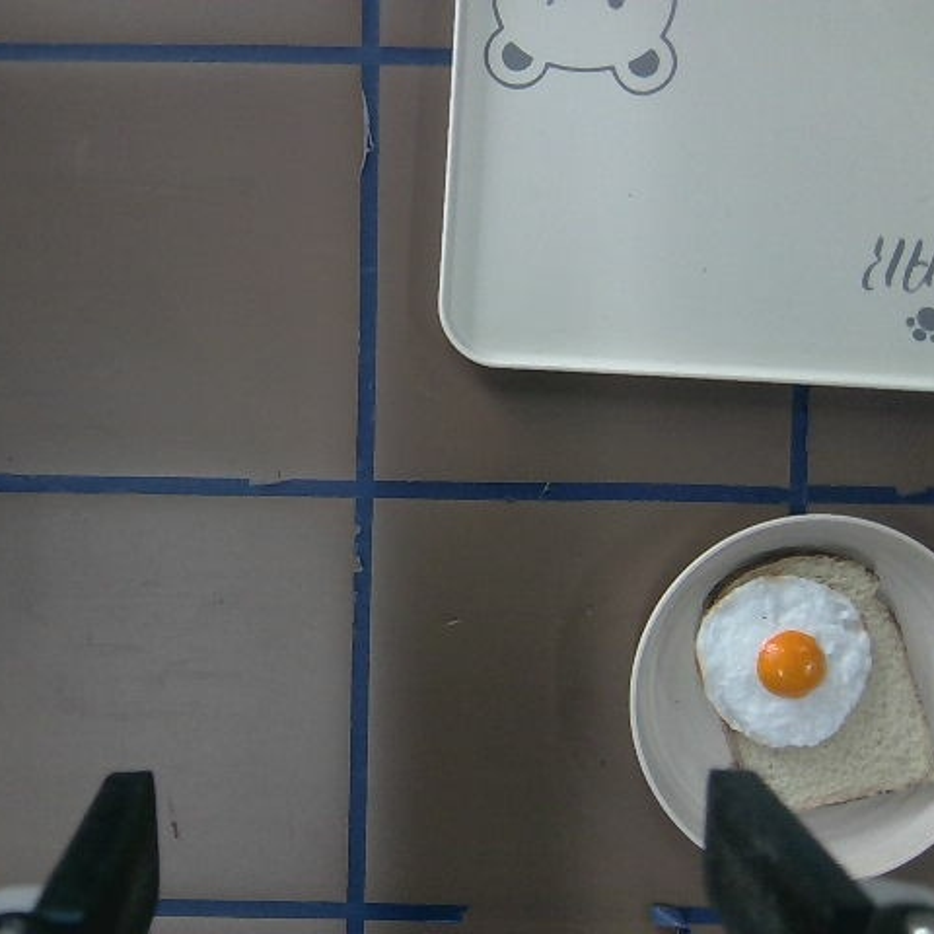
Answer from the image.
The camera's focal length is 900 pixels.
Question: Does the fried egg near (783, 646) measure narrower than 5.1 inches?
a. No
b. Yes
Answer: b.

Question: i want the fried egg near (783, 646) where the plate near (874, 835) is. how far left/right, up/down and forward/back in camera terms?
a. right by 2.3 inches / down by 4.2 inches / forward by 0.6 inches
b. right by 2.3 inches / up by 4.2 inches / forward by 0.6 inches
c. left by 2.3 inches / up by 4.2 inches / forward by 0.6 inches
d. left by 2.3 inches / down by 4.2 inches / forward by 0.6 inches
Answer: a.

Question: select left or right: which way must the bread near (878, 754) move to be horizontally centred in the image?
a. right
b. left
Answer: b.

